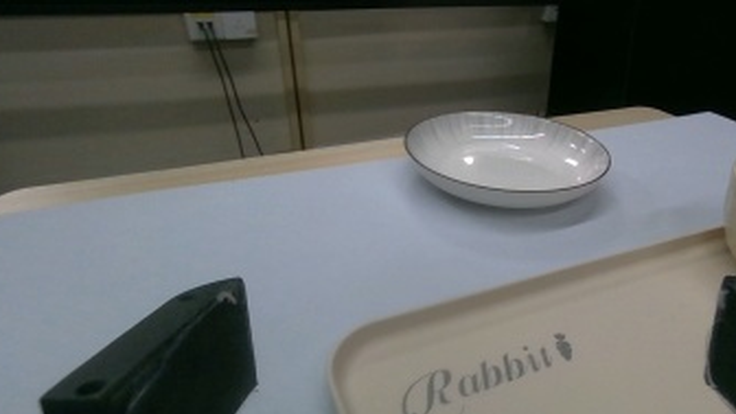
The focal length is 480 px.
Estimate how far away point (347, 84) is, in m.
1.52
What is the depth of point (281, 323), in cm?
27.5
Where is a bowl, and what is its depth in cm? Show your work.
Position in the image: (507, 158)
Edges: (412, 159), (610, 159)
Size in pixels = 610 - 412 = 198 px
Real size ≈ 17.2 cm
Depth = focal length * real size / size in pixels = 480 * 17.2 / 198 = 41.7 cm
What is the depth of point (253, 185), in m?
0.41
